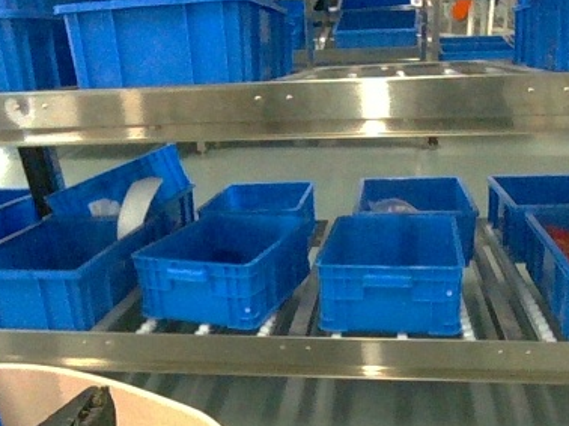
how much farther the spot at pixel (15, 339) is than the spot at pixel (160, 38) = 31 cm
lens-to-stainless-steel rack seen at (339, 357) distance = 128 cm
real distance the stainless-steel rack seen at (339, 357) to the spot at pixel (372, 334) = 11 cm
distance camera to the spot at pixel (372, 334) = 135 cm
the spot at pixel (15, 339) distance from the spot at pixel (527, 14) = 142 cm
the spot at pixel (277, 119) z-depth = 111 cm
